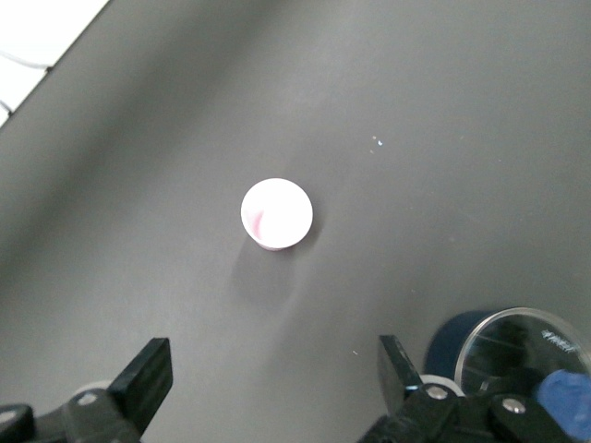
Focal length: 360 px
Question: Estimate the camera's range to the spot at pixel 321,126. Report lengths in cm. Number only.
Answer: 50.5

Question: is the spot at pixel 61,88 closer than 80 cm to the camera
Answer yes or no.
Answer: yes

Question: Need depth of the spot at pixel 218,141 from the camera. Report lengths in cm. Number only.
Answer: 48.3

